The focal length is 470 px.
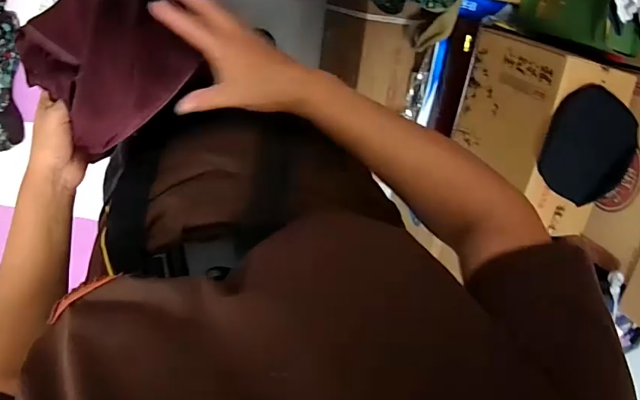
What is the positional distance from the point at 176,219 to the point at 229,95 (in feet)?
0.474

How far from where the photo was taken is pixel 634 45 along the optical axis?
0.732 m

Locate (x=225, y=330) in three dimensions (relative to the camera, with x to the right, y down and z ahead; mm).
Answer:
(-52, 77, 259)

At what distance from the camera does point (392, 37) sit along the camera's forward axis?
1.071 m

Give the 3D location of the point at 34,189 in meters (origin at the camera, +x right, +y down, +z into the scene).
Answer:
(-0.277, 0.002, 0.398)

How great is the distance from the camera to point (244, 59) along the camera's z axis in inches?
16.60

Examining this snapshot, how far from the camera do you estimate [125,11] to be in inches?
16.94

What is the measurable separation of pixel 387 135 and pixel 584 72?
492 millimetres

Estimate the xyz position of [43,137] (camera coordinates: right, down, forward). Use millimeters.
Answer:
(-266, -50, 392)

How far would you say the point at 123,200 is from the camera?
0.379 meters

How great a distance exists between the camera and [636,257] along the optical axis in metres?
0.787

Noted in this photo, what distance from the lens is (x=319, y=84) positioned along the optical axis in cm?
40.9

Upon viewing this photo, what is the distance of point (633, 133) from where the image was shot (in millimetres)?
761

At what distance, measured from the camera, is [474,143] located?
0.897 meters
